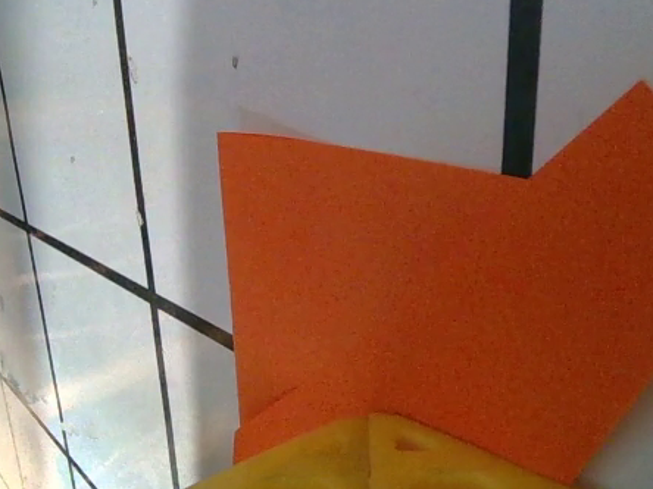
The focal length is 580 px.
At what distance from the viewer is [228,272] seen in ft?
0.375

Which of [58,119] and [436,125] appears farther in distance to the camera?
[58,119]

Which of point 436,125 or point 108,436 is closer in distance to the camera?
point 436,125

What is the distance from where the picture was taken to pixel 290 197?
0.095 metres

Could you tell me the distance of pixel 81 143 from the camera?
16.3 cm

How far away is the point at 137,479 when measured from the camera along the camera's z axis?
0.626ft

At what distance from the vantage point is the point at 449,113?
7.1 centimetres

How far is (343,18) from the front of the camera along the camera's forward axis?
3.18 inches

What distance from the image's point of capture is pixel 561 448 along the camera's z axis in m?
0.068

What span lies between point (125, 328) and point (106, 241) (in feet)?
0.083

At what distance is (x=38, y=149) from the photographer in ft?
0.624

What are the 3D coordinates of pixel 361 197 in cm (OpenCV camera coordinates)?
(0.5, -0.7, 8.3)

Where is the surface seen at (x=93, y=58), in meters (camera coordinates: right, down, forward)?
(-0.057, -0.046, 0.145)

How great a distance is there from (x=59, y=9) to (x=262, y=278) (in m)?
0.101

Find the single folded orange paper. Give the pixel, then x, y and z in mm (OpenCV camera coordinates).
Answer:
(474,301), at (19, 7, 72)

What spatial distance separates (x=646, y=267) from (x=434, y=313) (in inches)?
1.10

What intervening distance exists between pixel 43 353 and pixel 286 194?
192 mm

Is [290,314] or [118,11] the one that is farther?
[118,11]
